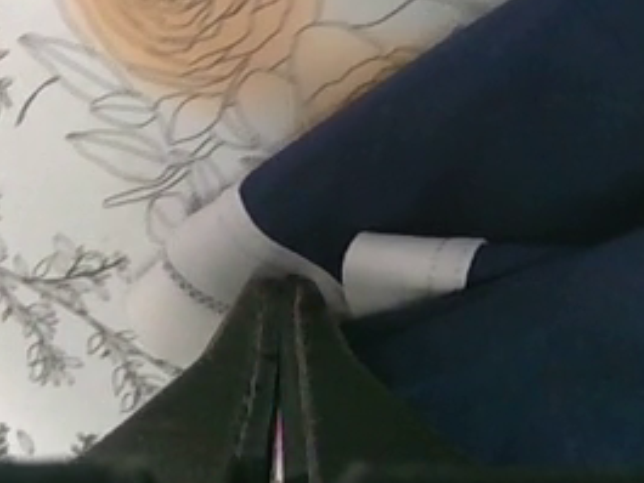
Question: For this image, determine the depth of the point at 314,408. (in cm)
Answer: 9.4cm

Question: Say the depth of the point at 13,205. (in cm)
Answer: 16.4cm

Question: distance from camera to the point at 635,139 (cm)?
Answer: 12.1cm

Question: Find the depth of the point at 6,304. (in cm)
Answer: 17.4cm

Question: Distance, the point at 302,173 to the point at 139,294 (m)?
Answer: 0.042m

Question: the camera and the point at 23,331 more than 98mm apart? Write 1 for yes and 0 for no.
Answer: 1

